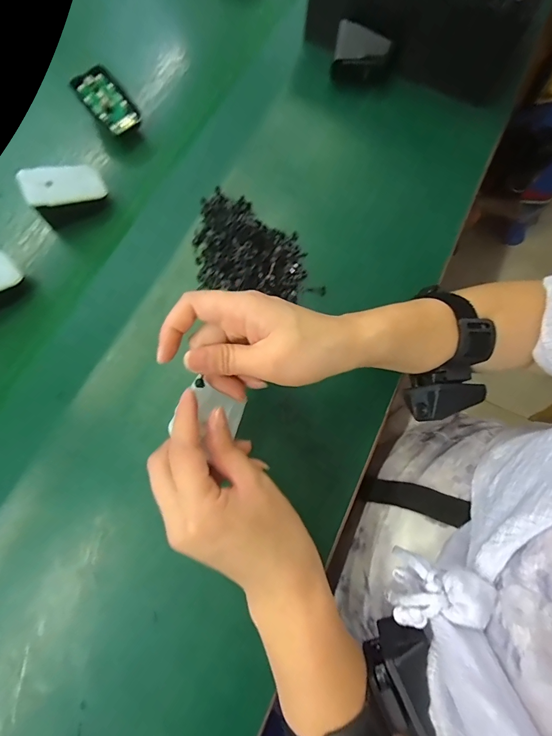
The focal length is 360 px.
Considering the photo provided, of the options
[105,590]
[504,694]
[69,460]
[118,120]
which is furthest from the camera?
[118,120]

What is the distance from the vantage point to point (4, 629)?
25.8 centimetres

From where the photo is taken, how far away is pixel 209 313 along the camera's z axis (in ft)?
0.749

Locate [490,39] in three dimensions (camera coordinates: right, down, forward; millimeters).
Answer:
(217, -333, 368)

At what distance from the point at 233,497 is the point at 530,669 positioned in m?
0.158

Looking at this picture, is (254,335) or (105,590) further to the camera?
(105,590)

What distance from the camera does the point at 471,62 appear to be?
390mm

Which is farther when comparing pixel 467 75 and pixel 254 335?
pixel 467 75

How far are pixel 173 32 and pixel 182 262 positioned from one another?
148.5cm

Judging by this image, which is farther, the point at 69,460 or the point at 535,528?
the point at 69,460

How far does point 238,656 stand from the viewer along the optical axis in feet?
0.910

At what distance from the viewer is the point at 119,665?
25.6cm

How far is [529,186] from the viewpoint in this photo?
1.049m

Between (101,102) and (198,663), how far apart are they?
51.3 cm

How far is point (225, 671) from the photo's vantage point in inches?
10.53

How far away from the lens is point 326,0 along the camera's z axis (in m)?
0.391

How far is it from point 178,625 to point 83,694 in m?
0.071

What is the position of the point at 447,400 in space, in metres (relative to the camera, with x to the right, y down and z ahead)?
(0.132, 0.025, 0.280)

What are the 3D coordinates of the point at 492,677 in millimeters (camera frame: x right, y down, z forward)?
(103, 146, 171)

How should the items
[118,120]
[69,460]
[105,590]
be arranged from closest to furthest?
[105,590] < [69,460] < [118,120]

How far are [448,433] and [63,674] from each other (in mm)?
378

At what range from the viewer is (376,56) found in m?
0.384

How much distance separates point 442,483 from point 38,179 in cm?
44.6
